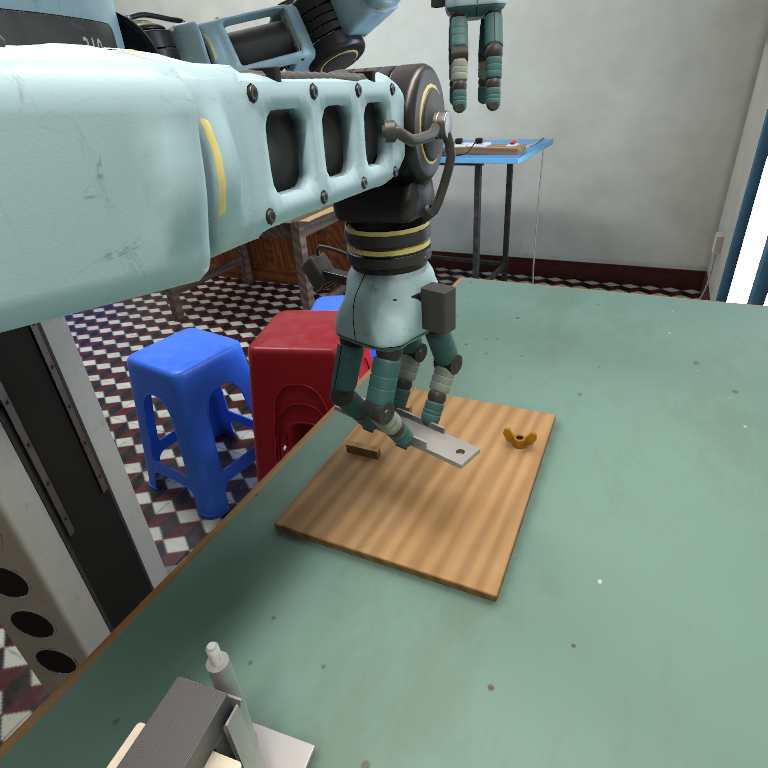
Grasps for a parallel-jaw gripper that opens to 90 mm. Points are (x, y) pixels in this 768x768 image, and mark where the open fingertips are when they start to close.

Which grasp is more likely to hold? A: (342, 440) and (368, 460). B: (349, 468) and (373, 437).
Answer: B

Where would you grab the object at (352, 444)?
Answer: [[338, 442], [392, 462]]

